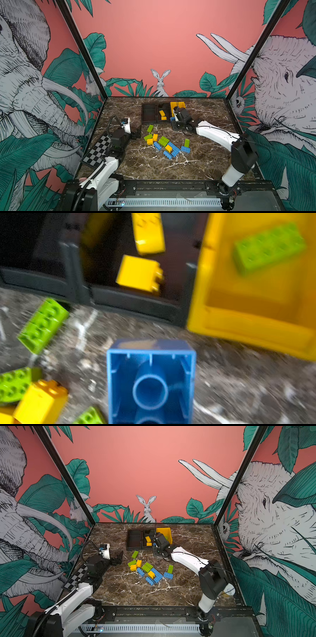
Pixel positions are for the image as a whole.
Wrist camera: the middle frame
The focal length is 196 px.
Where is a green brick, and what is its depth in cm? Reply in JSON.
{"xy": [269, 247], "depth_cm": 20.4}
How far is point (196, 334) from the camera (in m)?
0.224
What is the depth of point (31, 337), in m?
0.248
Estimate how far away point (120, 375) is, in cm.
8.5
